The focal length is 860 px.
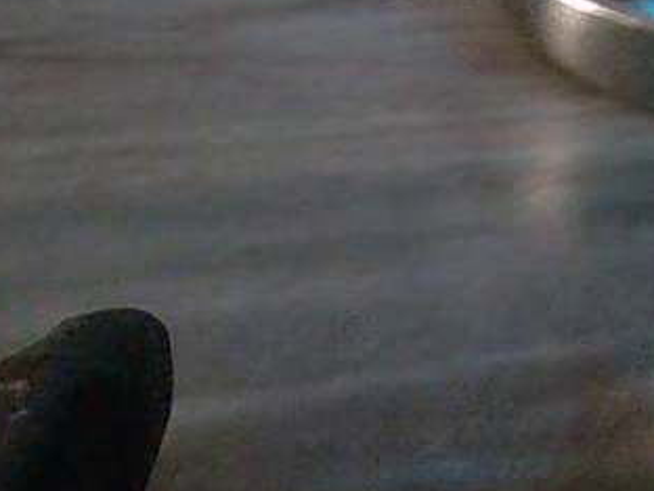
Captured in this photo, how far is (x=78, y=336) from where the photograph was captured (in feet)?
0.300

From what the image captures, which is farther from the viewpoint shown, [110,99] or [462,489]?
[110,99]

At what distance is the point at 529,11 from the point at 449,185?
5.7cm

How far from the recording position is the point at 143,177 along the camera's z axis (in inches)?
6.38

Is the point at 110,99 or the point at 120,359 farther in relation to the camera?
the point at 110,99

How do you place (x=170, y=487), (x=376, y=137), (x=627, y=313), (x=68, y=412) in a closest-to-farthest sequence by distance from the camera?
1. (x=68, y=412)
2. (x=170, y=487)
3. (x=627, y=313)
4. (x=376, y=137)

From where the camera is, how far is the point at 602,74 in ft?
0.620

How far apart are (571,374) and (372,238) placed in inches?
1.66

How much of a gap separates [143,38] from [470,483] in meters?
0.133

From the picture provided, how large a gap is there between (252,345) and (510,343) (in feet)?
0.131

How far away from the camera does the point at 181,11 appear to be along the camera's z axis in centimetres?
21.3

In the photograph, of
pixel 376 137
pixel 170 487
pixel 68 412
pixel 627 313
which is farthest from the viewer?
pixel 376 137

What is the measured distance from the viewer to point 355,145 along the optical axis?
17.2cm

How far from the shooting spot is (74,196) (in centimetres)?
15.7

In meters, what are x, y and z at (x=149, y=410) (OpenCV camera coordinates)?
(-0.021, 0.020, 0.103)

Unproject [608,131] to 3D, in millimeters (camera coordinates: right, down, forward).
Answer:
(60, -24, 180)

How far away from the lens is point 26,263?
0.473 ft

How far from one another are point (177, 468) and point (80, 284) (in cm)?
4.1

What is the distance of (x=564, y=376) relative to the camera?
128 millimetres

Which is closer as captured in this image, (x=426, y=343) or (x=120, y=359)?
(x=120, y=359)

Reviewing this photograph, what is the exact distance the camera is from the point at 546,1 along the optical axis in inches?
7.27

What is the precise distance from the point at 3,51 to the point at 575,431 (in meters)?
0.149

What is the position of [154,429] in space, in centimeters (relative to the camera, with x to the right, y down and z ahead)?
(-2.1, 2.3, 10.6)
